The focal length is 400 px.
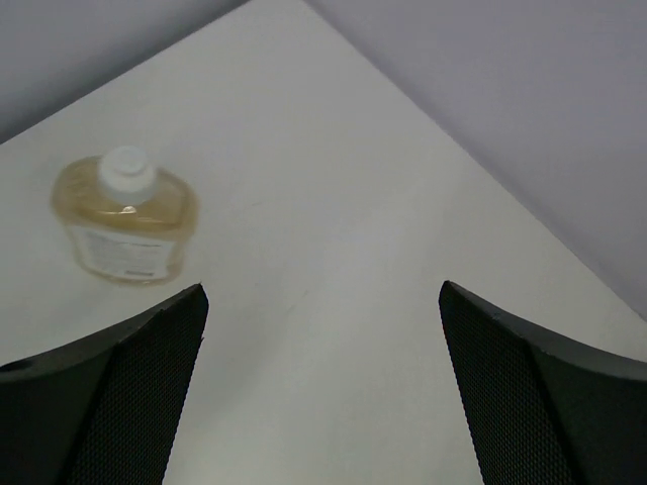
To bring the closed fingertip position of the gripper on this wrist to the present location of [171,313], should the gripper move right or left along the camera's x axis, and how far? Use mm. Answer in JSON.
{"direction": "left", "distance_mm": 44}

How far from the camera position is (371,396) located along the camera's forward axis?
1.403 feet

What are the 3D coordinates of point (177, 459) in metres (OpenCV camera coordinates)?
(-0.128, 0.182, 0.334)

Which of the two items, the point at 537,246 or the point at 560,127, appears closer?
the point at 560,127

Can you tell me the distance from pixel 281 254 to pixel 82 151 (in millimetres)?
226

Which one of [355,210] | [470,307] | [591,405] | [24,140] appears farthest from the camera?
[355,210]

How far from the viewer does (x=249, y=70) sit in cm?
51.9

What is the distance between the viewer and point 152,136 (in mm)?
428

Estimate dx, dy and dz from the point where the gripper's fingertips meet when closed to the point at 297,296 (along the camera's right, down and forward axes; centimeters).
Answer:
(-3.0, 3.8, 28.4)

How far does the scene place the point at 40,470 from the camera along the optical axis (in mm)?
67

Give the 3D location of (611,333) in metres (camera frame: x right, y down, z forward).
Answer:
(0.467, 0.145, 0.642)

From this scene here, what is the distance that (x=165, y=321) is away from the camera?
112 mm

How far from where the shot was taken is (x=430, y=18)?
55.2cm

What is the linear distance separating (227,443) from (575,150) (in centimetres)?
59.9

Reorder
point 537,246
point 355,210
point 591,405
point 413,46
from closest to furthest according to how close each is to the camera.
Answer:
point 591,405
point 355,210
point 413,46
point 537,246

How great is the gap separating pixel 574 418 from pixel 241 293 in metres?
0.37

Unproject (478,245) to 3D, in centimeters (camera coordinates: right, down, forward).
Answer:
(22.4, -0.1, 58.2)

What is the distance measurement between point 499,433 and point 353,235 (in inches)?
15.79

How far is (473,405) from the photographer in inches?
4.49

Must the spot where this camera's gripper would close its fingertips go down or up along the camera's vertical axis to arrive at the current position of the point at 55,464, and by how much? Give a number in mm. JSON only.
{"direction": "down", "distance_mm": 21}

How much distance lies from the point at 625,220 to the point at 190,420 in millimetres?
675

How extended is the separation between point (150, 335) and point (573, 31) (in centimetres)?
58.7

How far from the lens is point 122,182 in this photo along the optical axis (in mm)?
224

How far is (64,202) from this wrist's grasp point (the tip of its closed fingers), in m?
0.20

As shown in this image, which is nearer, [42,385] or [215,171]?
[42,385]

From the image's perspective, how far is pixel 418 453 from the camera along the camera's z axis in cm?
42.7

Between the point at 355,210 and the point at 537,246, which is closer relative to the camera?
the point at 355,210
